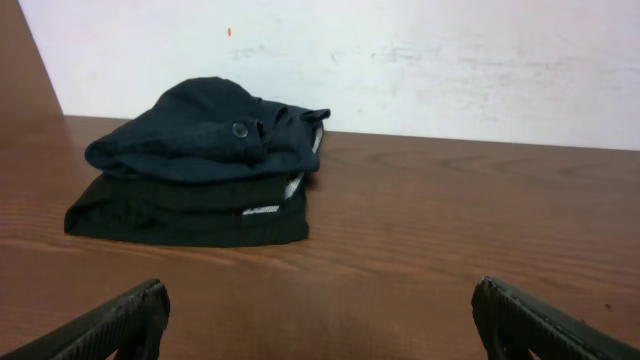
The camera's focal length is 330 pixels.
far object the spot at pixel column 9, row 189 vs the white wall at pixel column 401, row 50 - the white wall at pixel column 401, row 50
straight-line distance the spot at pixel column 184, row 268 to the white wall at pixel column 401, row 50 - 46.2 centimetres
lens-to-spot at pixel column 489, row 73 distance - 55.0 centimetres
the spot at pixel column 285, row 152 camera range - 40.4 centimetres
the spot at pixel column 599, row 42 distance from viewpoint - 51.5 centimetres
